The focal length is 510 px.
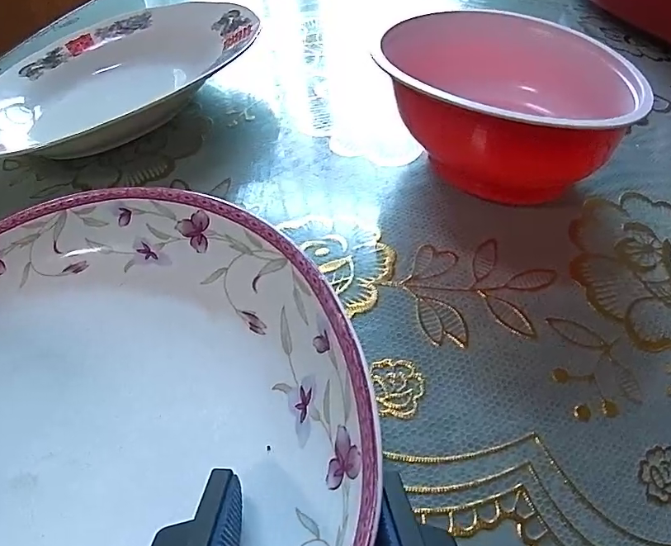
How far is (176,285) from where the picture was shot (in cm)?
17.3

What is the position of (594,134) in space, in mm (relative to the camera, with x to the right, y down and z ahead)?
(89, -50, 155)

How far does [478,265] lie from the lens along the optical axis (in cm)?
18.4

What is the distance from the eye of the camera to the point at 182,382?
0.487ft

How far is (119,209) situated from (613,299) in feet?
0.619

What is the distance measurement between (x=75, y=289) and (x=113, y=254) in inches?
0.80

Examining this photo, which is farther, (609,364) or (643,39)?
(643,39)

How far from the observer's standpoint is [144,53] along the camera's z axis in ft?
1.051

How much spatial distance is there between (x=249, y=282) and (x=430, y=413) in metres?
0.069

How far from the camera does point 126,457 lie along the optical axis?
0.433 ft

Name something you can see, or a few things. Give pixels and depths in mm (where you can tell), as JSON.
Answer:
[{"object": "red bowl", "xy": [512, 112]}, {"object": "similar deep plate", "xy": [108, 87], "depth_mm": 301}, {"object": "table", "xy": [562, 434], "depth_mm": 137}]

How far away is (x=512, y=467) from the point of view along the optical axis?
132 millimetres

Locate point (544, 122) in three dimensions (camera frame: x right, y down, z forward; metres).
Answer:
(0.066, -0.050, 0.149)

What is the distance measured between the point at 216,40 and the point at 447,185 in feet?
0.583

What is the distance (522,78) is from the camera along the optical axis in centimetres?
22.8

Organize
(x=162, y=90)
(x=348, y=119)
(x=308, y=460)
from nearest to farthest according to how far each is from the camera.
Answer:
(x=308, y=460)
(x=348, y=119)
(x=162, y=90)

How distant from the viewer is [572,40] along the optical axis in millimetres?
209

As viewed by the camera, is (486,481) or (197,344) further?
(197,344)
